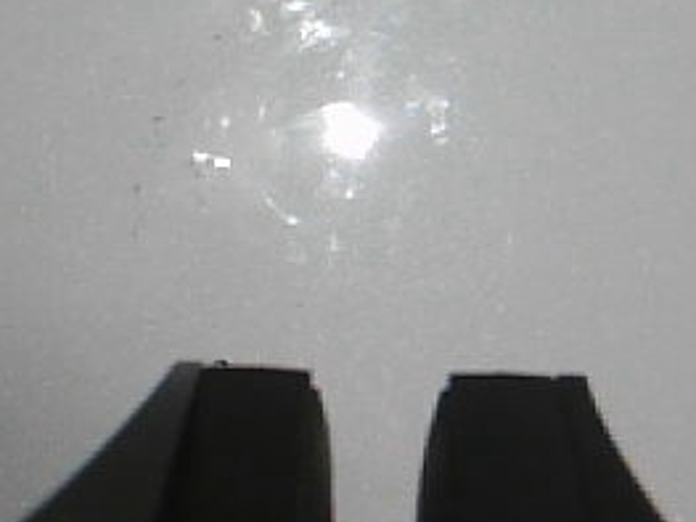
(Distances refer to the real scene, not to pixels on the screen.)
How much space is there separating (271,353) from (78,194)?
2.63 inches

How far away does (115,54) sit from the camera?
350 millimetres

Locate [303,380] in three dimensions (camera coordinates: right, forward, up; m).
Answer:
(-0.004, 0.113, -0.010)

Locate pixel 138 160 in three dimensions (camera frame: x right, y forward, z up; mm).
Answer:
(-54, 335, 26)

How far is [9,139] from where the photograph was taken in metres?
0.340

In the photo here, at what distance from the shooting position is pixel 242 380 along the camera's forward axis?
11.2 cm

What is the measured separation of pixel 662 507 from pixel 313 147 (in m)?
0.123

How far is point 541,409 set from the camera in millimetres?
109

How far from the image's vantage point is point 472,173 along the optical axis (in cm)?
32.9

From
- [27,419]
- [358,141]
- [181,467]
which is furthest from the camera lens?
[358,141]

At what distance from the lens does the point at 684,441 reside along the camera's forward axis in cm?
29.8

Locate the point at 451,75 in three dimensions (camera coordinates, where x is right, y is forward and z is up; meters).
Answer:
(0.027, 0.342, 0.049)

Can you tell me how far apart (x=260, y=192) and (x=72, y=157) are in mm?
50

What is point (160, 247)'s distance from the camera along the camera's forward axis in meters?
0.325

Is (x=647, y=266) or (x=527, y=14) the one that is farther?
(x=527, y=14)

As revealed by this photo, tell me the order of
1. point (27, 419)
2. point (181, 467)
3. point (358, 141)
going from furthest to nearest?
point (358, 141) → point (27, 419) → point (181, 467)

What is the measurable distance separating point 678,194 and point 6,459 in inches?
6.83

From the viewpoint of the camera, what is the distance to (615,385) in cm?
30.4

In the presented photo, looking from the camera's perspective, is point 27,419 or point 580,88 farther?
point 580,88

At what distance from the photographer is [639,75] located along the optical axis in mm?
339

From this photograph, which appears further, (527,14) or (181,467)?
(527,14)

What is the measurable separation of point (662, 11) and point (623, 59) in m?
0.020

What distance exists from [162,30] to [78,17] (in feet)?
0.079
